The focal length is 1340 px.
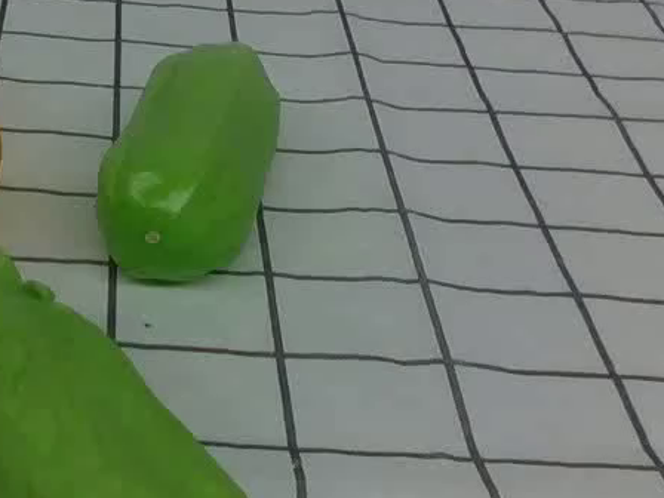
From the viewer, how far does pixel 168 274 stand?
39.9 centimetres

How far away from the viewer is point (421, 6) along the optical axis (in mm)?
626

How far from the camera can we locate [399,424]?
14.69 inches

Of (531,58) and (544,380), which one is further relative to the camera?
(531,58)

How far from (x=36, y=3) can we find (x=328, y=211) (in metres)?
0.19

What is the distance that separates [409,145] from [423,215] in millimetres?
49

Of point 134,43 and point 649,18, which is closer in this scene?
point 134,43

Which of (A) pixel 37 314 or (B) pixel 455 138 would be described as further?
(B) pixel 455 138

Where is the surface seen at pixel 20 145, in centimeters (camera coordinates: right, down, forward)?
(-10.9, -3.7, 46.6)

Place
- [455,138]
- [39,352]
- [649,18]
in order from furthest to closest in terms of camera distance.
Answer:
[649,18]
[455,138]
[39,352]

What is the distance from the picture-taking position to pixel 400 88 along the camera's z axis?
0.55m

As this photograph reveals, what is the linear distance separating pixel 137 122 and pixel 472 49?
215mm

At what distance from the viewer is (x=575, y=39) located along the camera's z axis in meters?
0.62

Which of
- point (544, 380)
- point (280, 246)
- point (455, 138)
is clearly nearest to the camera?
point (544, 380)

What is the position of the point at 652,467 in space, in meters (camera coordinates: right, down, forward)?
(0.085, 0.059, 0.376)

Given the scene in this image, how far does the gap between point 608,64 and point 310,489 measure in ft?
1.03

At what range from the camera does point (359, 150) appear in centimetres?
50.1

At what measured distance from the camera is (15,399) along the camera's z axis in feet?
0.96

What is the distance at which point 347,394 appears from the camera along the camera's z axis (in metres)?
0.38

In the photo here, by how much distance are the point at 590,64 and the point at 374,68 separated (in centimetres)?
9.7

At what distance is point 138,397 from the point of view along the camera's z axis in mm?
298

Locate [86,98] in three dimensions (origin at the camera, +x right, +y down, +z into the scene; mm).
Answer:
(-92, -57, 502)

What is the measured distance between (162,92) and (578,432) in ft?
0.54
